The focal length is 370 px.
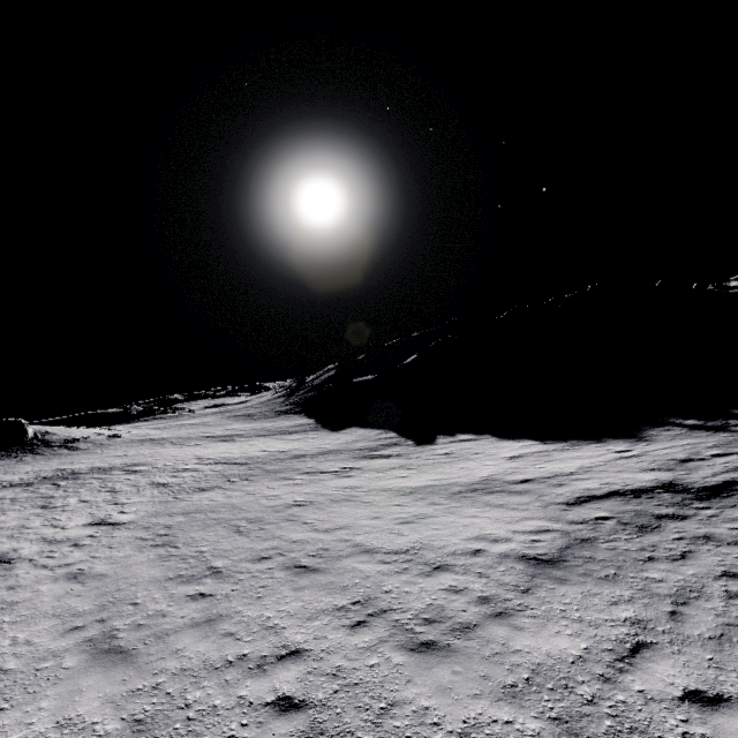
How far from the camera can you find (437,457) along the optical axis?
856 inches

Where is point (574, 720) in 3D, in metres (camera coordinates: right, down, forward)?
(2.75, 4.69, 4.93)

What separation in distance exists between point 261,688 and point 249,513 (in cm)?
909

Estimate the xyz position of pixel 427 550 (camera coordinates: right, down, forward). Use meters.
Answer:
(1.61, 5.02, 10.20)

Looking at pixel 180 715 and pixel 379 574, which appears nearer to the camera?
pixel 180 715

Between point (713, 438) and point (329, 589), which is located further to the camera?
point (713, 438)

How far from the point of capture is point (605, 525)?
10.8 m

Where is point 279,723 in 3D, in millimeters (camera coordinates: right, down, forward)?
(-1253, 4970, 5172)

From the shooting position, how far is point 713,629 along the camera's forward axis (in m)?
6.36

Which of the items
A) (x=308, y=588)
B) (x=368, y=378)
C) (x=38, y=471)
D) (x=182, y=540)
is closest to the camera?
(x=308, y=588)

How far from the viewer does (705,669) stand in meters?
5.58

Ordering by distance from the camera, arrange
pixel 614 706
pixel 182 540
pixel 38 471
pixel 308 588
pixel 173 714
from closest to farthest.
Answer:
1. pixel 614 706
2. pixel 173 714
3. pixel 308 588
4. pixel 182 540
5. pixel 38 471

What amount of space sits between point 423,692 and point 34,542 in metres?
14.2

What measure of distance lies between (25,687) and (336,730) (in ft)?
17.5

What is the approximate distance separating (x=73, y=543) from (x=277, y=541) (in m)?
7.09

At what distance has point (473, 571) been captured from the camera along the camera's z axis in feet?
29.3

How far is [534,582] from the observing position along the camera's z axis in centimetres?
824

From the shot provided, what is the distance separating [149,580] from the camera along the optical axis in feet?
31.1

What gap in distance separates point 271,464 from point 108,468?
11816 millimetres

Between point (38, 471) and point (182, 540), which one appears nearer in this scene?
point (182, 540)

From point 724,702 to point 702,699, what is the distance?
9.5 inches

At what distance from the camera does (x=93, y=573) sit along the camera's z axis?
10.0 metres

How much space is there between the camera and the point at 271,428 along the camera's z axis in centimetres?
4519
